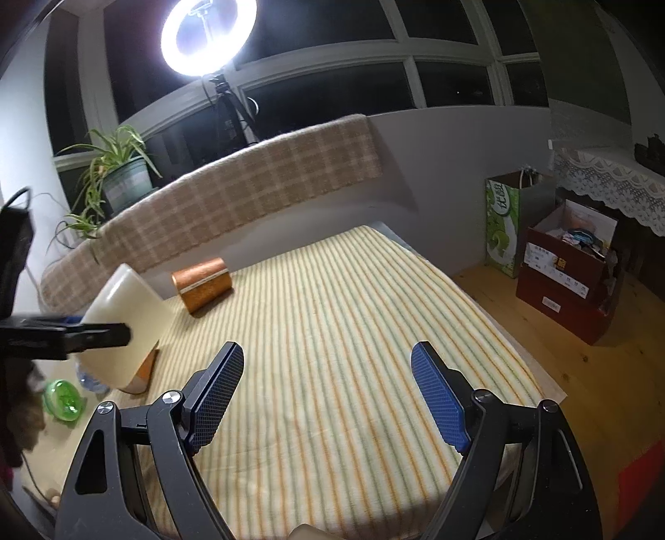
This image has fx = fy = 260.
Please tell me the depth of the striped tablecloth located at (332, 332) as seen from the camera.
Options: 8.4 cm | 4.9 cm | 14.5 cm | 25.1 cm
25.1 cm
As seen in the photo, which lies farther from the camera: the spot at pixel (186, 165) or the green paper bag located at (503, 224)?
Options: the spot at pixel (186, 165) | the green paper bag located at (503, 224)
the spot at pixel (186, 165)
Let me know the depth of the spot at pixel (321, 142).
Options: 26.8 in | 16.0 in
16.0 in
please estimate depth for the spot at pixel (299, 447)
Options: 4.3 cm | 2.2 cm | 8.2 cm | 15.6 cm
15.6 cm
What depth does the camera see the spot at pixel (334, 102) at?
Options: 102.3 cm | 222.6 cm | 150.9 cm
102.3 cm
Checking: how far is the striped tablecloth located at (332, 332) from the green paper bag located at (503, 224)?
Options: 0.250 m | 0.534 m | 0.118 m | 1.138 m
0.534 m
